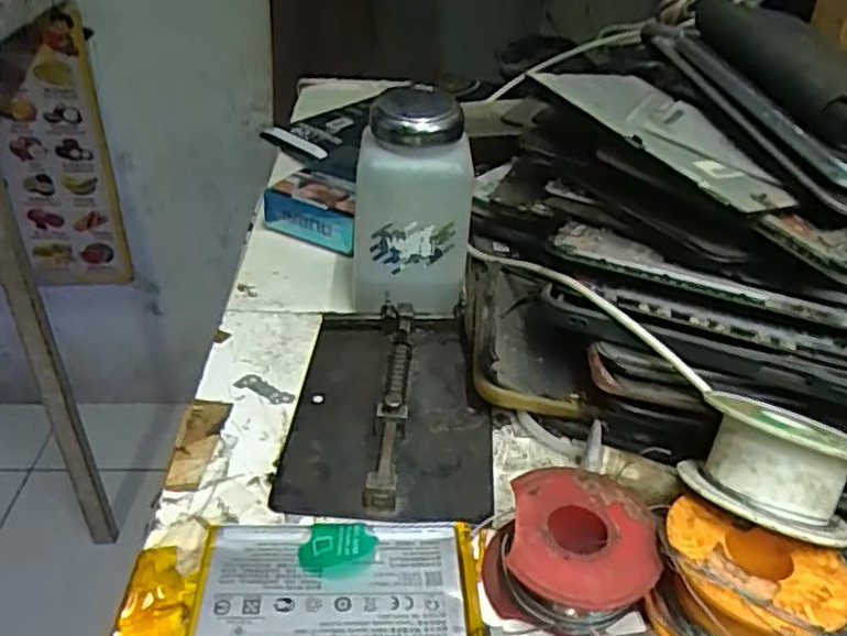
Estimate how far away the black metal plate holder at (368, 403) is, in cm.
29.9
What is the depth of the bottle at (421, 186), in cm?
34.2
